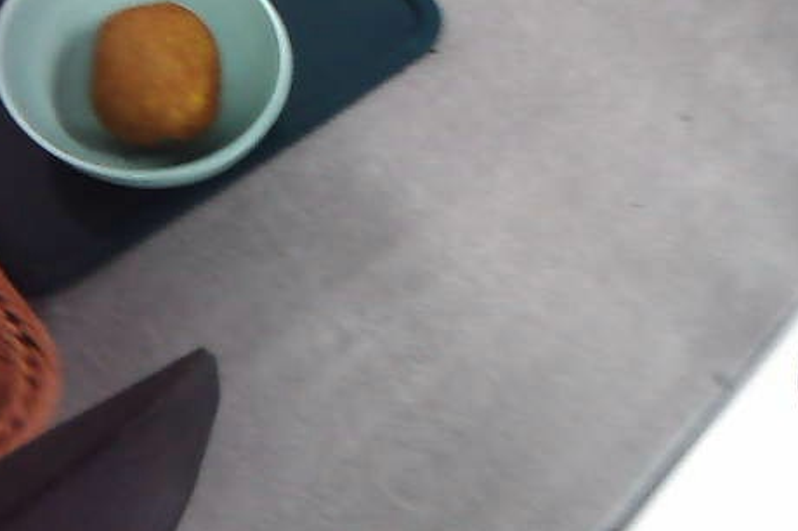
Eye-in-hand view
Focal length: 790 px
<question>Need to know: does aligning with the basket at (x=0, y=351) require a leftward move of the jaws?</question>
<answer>yes</answer>
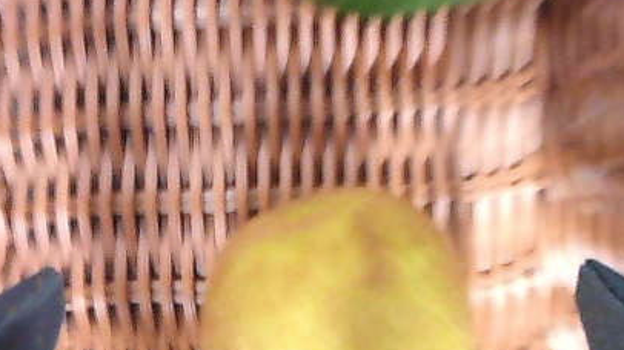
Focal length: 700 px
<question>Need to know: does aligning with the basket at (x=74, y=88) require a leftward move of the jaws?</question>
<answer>yes</answer>
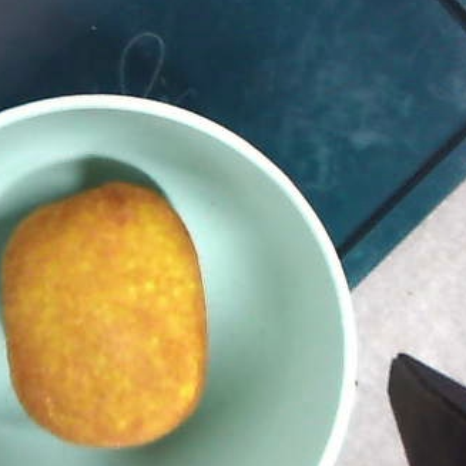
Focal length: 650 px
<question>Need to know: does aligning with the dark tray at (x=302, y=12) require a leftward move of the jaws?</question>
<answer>no</answer>
